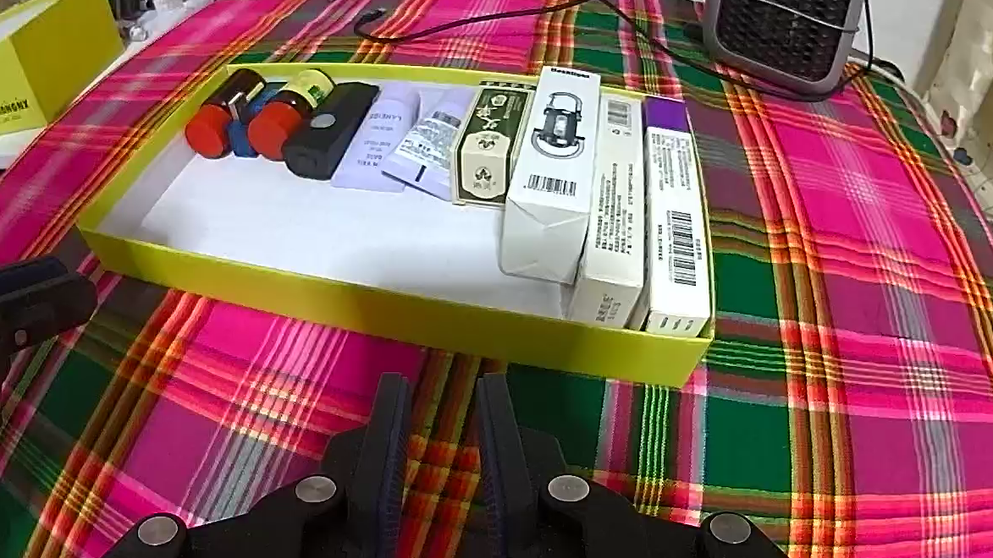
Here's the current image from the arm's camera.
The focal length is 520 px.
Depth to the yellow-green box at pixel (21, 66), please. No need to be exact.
319 mm.
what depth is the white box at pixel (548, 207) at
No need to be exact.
181 mm.
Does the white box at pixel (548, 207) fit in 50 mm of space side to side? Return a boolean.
True
